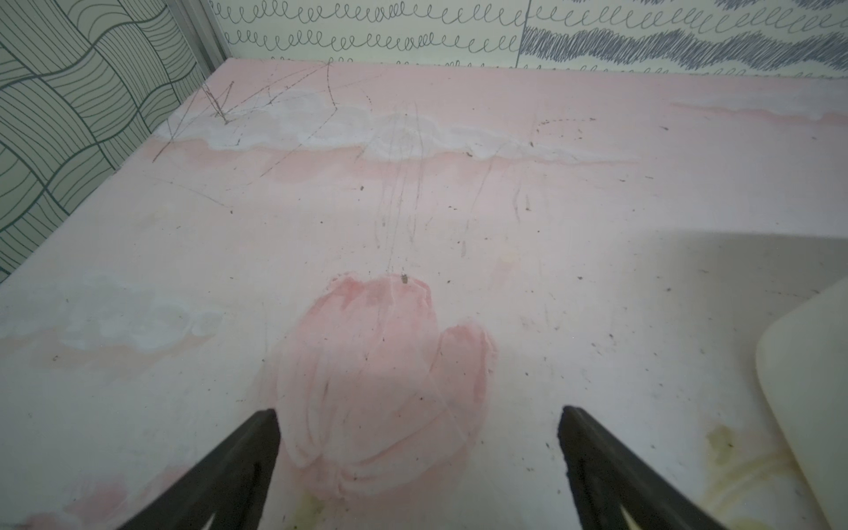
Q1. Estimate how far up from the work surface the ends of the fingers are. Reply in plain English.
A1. I'd estimate 4.7 centimeters.

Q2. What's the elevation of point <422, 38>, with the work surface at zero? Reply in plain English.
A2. Its height is 1.6 centimeters.

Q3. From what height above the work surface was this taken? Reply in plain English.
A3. It's 15.3 centimeters up.

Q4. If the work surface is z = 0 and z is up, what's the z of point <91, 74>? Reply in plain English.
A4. Its height is 4.1 centimeters.

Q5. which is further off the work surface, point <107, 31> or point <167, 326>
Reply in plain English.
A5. Point <107, 31> is higher.

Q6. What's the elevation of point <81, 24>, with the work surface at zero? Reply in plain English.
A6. Its height is 6.7 centimeters.

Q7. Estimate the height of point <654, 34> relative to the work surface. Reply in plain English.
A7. It's 2.5 centimeters up.

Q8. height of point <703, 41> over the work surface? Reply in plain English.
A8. Its height is 2.2 centimeters.

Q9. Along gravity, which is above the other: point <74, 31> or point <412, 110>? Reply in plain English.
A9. Point <74, 31> is higher.

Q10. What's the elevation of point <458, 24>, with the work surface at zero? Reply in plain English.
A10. It's 2.9 centimeters up.

